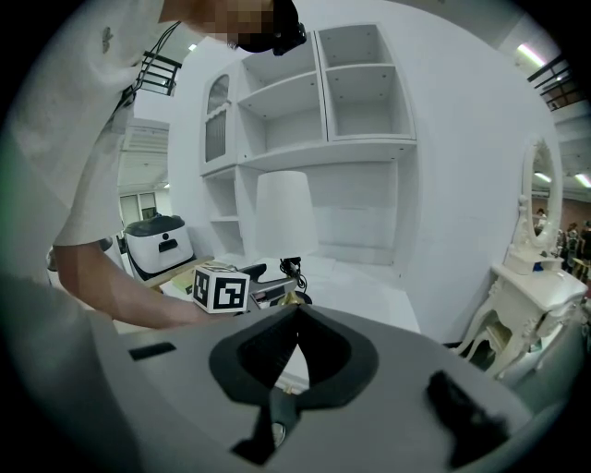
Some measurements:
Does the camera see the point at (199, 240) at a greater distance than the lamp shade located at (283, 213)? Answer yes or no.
Yes.
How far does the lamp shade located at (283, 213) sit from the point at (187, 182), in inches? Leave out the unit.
58.5
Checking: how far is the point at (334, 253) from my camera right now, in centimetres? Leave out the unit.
73.9
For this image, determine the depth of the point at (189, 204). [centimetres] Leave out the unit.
122.4
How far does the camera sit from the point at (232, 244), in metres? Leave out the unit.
0.911
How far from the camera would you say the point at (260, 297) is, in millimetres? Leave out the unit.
249
